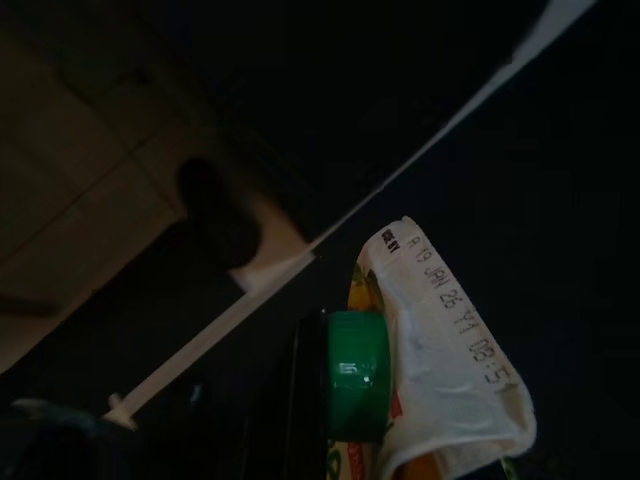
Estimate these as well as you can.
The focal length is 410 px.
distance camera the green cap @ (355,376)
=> I'd estimate 8.0 centimetres.
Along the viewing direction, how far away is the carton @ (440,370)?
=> Approximately 7.2 centimetres.
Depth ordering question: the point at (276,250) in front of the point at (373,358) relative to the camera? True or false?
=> false
